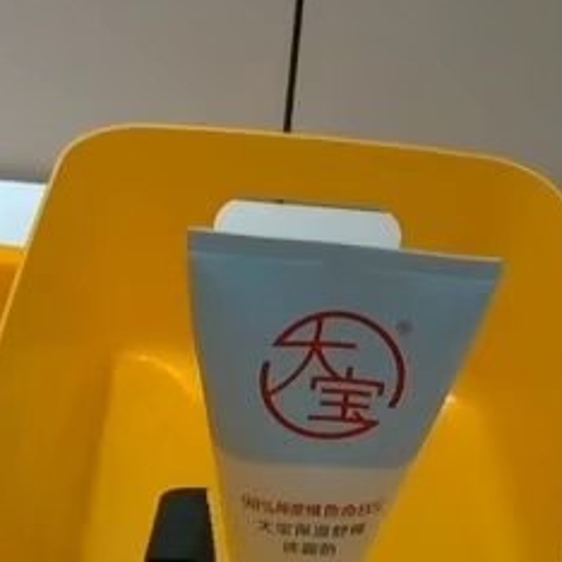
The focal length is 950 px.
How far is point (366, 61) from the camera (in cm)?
48.3
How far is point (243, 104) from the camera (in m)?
0.499
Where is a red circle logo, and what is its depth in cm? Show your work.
Position in the image: (337, 373)
Endpoints: (260, 374), (404, 374)
Apparent size = 404 − 260 = 144 px
Actual size ≈ 3.4 cm
Depth = focal length × actual size / apparent size = 950 × 3.4 / 144 = 22.4 cm
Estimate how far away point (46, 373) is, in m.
0.329
